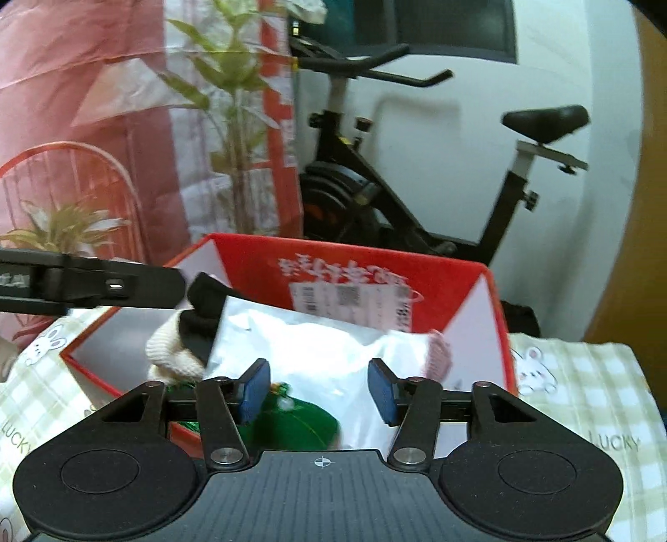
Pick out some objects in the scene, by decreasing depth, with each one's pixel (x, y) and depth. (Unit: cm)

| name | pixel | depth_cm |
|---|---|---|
| black exercise bike | [345, 199] | 97.0 |
| green potted plant | [232, 69] | 61.0 |
| red cardboard box | [379, 288] | 30.9 |
| black glove | [198, 326] | 24.0 |
| white knitted glove | [172, 363] | 23.6 |
| white plastic bag | [324, 362] | 20.9 |

